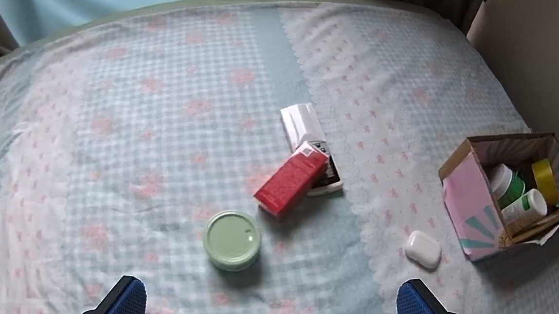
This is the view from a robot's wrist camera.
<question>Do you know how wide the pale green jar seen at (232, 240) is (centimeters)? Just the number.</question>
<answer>6.8</answer>
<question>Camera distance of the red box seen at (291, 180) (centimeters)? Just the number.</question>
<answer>38.6</answer>
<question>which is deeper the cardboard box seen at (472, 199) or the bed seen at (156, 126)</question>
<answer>bed</answer>
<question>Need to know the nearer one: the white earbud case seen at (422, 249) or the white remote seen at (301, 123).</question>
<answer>white earbud case</answer>
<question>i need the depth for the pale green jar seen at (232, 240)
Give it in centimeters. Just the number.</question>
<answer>35.0</answer>
